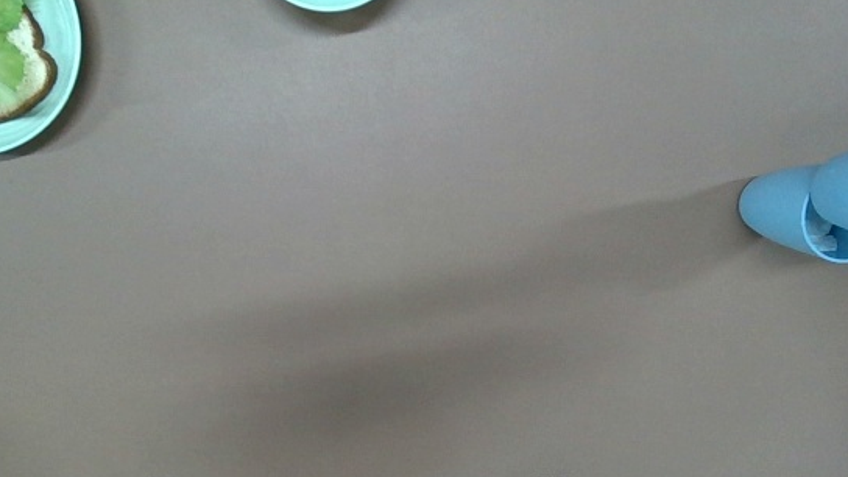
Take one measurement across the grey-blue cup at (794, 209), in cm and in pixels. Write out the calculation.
Physical size ≈ 9.8 cm
Opposite edges: (764, 175), (842, 262)
Size in pixels = sqrt((842 - 764)^2 + (262 - 175)^2) = 117 px
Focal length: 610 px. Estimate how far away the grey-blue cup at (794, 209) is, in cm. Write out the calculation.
Depth = focal length * physical size / size in pixels = 610 * 9.8 / 117 = 51.1 cm
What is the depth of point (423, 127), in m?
0.54
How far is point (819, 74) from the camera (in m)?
0.55
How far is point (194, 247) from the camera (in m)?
0.55
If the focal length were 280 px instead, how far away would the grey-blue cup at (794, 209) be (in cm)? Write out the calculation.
Depth = focal length * physical size / size in pixels = 280 * 9.8 / 117 = 23.5 cm
